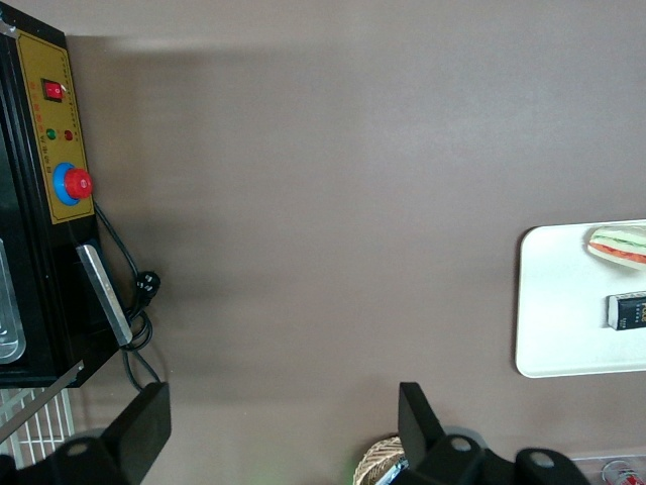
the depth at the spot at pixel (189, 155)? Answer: 57.4 cm
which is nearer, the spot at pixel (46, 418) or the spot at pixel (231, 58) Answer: the spot at pixel (231, 58)
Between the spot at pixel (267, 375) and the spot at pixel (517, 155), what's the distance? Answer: 52.2 cm
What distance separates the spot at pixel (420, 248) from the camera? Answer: 60.9 cm
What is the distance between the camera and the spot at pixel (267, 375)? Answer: 65.1 cm
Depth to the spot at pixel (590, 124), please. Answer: 57.4 cm
